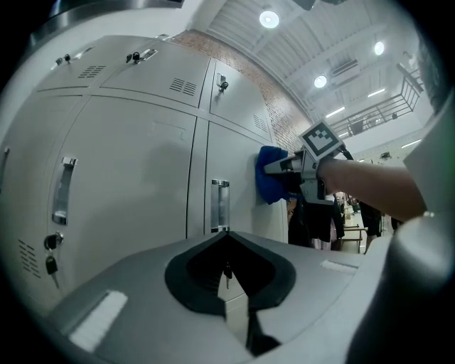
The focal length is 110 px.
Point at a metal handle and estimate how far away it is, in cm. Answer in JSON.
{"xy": [220, 207], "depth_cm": 20.7}
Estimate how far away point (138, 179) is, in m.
0.14
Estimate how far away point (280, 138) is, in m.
1.54
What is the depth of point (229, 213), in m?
0.21
